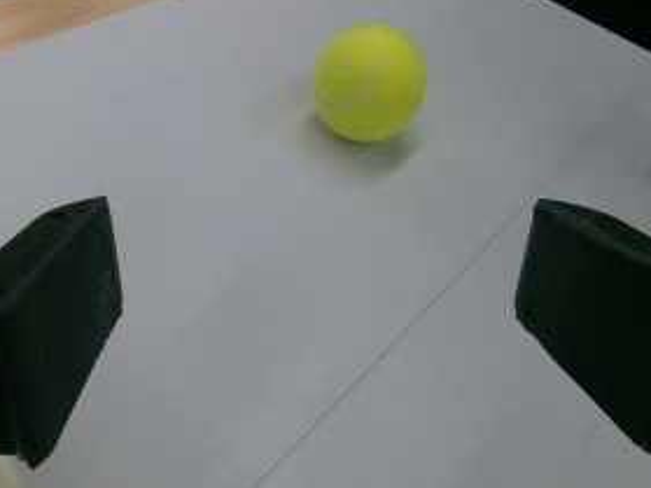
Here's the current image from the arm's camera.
What's the ball's width? Roughly 63 mm.
